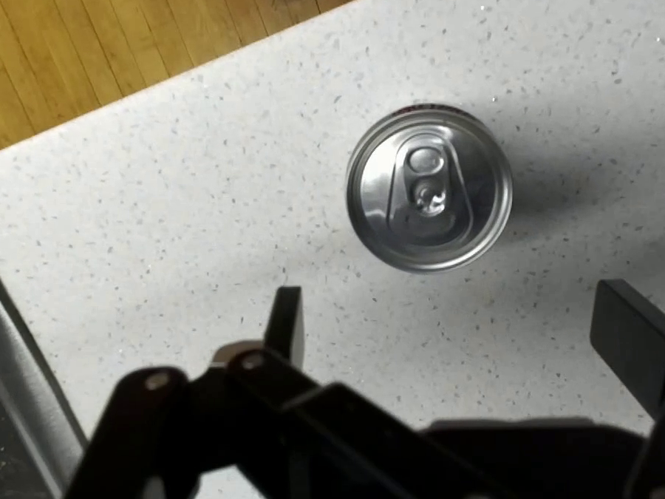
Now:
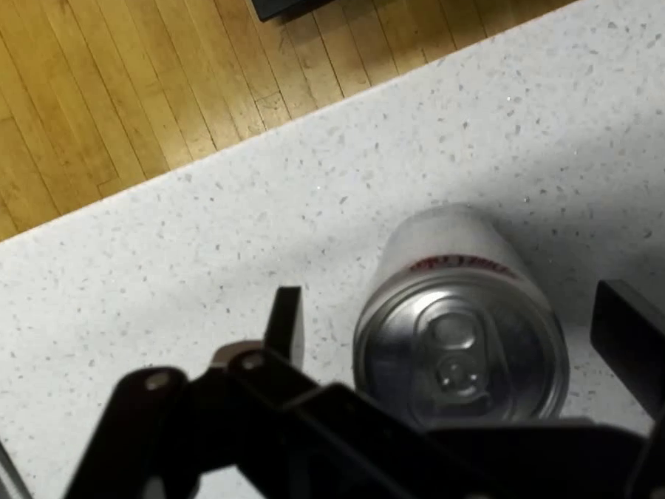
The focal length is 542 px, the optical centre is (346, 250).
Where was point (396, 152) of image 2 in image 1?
[383, 56]
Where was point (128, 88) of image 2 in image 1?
[121, 41]
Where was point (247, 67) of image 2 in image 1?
[239, 23]
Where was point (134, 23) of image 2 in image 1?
out of view
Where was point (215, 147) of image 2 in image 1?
hidden
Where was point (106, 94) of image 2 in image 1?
[98, 48]
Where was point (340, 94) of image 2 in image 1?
hidden
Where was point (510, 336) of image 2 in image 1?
[469, 167]
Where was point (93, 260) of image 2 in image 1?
[113, 154]
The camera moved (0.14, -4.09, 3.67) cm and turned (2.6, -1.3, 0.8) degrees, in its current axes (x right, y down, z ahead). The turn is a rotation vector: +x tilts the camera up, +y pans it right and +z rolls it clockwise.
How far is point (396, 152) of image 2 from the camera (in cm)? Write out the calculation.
In image 1: (383, 56)
Lens distortion: small
Corrected for the turn = (383, 56) rotated by (-2.6, 1.3, -0.8) degrees = (392, 82)
Disparity in y = 82 − 152 = -70 px
Pixels from centre = 82 − 250 = -168 px
Depth = (focal length × move down − pixels from centre × move ahead) ÷ disparity = (542 × (-4.09) − (-168) × 3.67) ÷ (-70) = (-2216.78 − (-616.56)) ÷ (-70) = -1600.22 ÷ (-70) = 22.9 cm
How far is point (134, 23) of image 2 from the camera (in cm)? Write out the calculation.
In image 1: out of view, so can't triangulate
Estimated depth ≈ 110.2 cm
